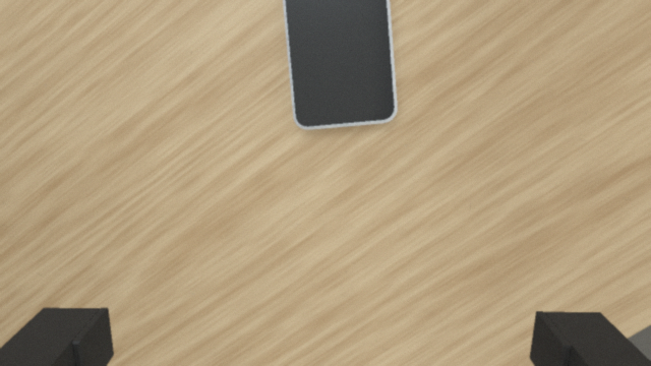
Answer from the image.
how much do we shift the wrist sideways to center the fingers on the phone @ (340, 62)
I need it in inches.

0.4 in to the right

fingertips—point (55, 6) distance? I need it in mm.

364 mm

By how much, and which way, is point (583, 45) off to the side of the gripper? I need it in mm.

171 mm to the right

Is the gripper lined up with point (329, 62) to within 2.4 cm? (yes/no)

No

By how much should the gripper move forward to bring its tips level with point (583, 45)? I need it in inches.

9.0 in

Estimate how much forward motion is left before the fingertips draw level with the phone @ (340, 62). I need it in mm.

241 mm

